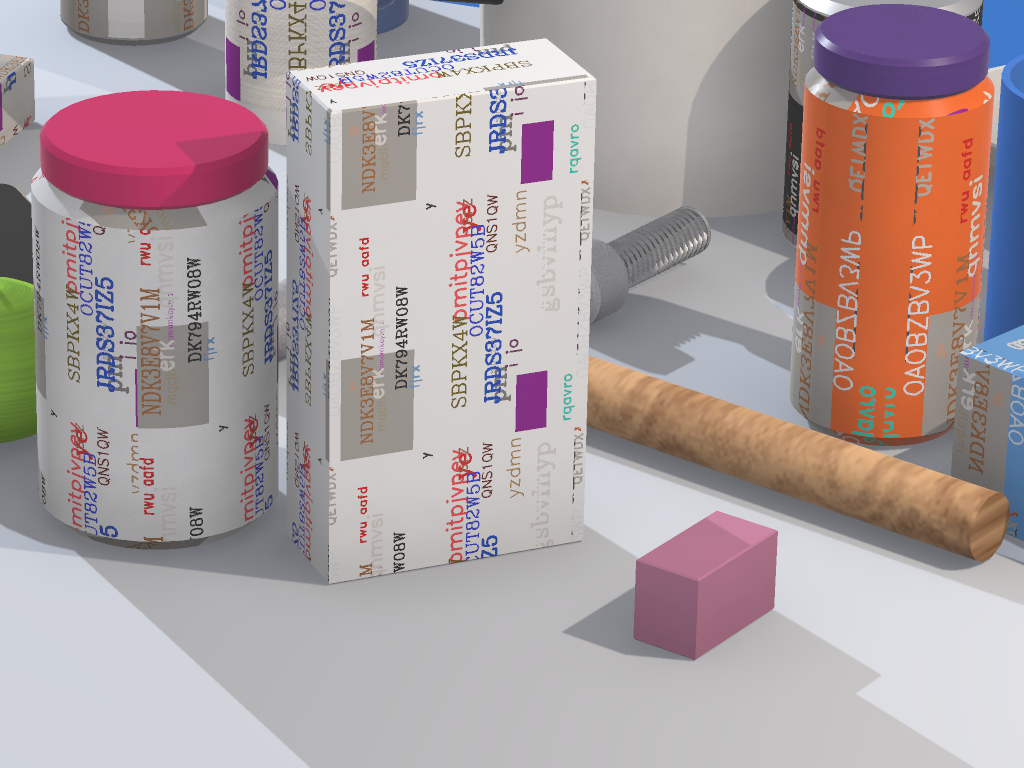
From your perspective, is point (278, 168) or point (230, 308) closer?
point (230, 308)

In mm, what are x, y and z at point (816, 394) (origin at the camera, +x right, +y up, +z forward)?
(110, -4, 1643)

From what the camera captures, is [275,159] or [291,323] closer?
[291,323]

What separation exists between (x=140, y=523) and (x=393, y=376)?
10.6cm

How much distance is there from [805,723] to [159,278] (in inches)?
10.29

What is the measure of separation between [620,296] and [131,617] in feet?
0.984

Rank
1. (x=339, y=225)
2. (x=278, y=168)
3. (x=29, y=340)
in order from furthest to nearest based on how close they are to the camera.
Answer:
(x=278, y=168) > (x=29, y=340) > (x=339, y=225)

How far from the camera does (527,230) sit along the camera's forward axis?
1.511 m

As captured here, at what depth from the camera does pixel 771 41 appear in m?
1.815

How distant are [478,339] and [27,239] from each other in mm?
323

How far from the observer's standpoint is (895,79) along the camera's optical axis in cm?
158.4

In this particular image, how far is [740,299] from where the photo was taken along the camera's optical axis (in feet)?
5.793

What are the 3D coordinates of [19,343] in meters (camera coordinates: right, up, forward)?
(-0.174, 0.014, 1.601)

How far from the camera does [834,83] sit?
159.8 cm

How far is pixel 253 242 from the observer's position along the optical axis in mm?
1523

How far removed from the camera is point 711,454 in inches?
63.32

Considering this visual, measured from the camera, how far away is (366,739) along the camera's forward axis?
4.715 ft
